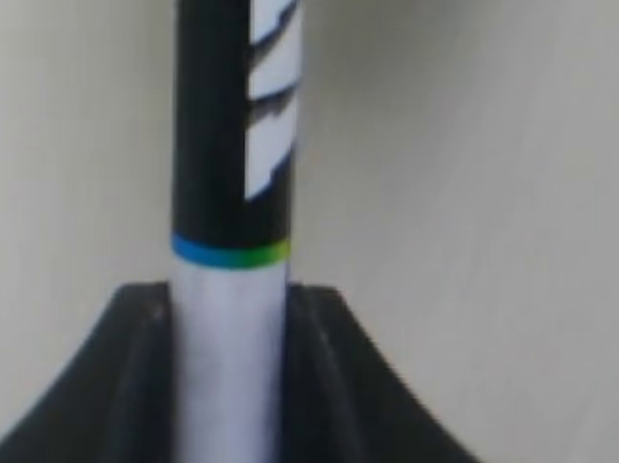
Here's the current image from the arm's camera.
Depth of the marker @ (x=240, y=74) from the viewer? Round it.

9 centimetres or so.

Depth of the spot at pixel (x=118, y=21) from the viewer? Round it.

15 centimetres or so.

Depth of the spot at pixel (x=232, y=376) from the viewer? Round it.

10 centimetres or so.

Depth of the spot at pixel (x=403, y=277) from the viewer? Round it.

16 centimetres or so.

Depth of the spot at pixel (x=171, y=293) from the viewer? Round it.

11 centimetres or so.

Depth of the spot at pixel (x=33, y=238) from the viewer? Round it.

17 centimetres or so.

